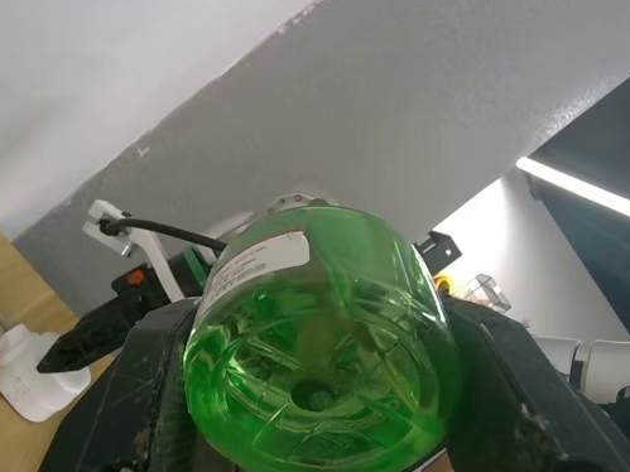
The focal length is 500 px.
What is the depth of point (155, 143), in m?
0.670
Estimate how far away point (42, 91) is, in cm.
33.8
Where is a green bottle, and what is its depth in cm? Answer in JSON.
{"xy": [321, 370], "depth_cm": 7.5}
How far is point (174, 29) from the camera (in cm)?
41.5
